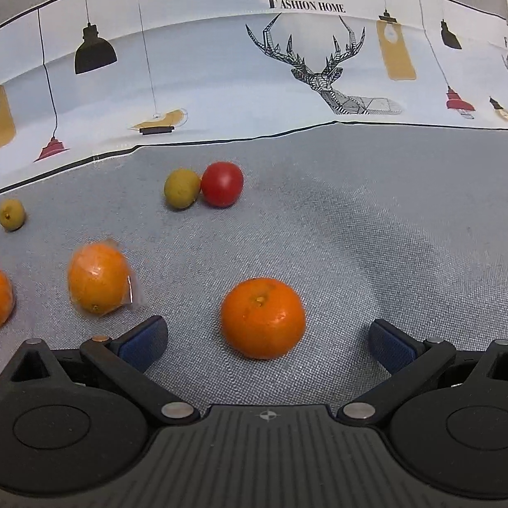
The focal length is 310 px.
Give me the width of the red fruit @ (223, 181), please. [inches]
1.1 in

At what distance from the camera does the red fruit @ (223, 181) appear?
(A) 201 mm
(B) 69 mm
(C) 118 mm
A

